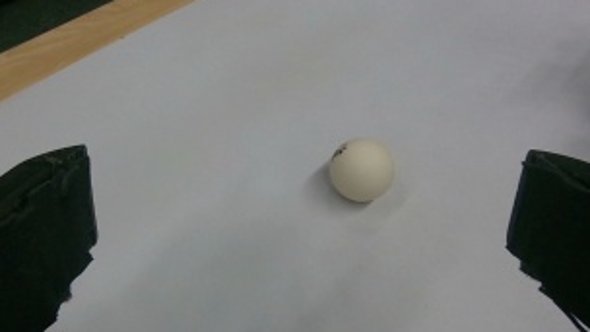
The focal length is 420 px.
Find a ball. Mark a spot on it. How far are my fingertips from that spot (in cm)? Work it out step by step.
Where the fingertips would meet: at (298, 175), depth ≈ 11.4 cm
Ball: at (360, 169), depth ≈ 25.0 cm
Ahead = object depth - fingertip depth = 25.0 - 11.4 = 13.6 cm
Right of the fingertips ≈ 4.8 cm
Down from the fingertips ≈ 0.6 cm
Straight-line distance = √(ahead² + right² + down²) = √(13.6² + 4.8² + 0.6²) = 14.4 cm
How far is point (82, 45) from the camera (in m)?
0.418
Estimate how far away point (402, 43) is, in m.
0.384
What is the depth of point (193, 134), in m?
0.313
